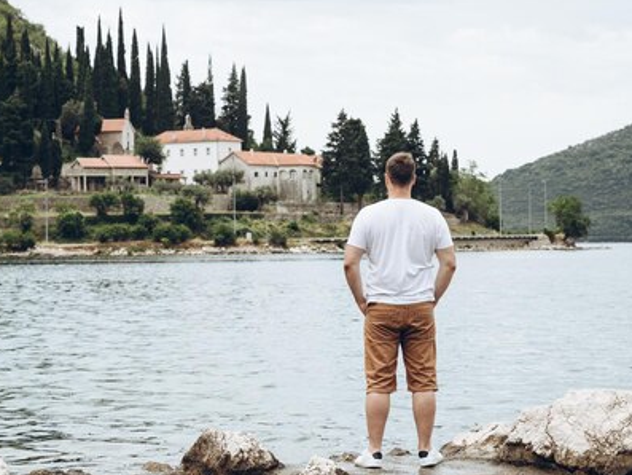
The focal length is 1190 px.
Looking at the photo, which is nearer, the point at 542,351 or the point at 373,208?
the point at 373,208

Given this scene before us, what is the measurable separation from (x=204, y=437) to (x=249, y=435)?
460 millimetres

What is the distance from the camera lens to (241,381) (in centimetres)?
2433

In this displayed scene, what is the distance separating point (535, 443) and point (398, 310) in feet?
7.39

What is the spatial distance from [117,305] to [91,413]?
3317cm

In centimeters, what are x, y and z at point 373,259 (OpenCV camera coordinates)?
(51, 19, 1064)

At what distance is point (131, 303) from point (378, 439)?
42457 mm

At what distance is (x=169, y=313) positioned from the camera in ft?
154

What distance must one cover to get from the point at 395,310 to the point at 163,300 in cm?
4529

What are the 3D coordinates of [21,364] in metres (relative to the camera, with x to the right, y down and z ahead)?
(-6.99, 3.00, 27.75)

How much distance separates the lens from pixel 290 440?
52.7 feet

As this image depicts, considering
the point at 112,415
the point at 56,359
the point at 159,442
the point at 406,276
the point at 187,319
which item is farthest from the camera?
the point at 187,319

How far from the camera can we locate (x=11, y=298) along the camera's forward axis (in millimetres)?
55134

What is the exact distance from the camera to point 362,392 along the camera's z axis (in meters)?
22.2

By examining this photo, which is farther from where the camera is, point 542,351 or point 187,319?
point 187,319

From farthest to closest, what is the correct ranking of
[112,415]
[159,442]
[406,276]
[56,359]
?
1. [56,359]
2. [112,415]
3. [159,442]
4. [406,276]

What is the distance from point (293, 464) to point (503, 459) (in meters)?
2.21

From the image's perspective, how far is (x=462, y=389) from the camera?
76.7 feet

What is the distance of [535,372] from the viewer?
27.1m

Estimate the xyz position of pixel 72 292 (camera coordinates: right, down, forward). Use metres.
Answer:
(-12.77, 2.88, 61.55)

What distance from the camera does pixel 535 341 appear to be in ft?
117

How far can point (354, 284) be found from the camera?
419 inches
